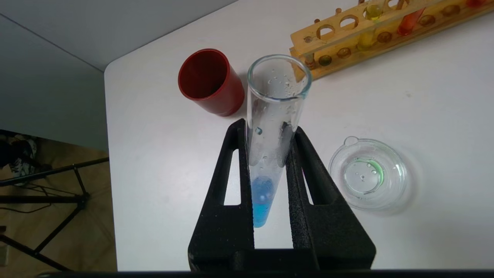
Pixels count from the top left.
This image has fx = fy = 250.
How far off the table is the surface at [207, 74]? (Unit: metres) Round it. 0.05 m
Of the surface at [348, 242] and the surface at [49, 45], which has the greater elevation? The surface at [348, 242]
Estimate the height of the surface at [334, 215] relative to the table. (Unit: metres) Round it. 0.29 m
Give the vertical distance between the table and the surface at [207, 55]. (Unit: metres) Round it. 0.08 m
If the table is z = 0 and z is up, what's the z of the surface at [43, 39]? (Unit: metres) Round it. 0.12 m
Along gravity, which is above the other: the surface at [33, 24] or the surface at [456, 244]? The surface at [33, 24]
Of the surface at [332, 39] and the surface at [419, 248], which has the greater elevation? The surface at [332, 39]
